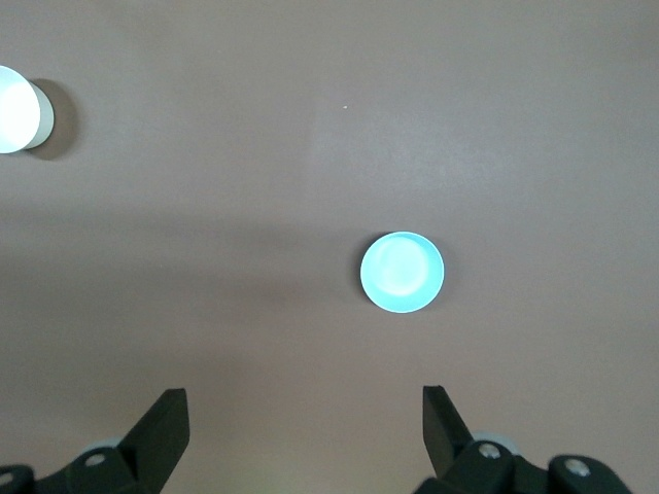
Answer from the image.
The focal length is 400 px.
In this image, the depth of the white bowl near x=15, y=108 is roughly 57.1 cm.
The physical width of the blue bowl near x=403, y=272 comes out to 12.3 cm.
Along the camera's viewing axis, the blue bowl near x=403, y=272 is 60.3 cm out.
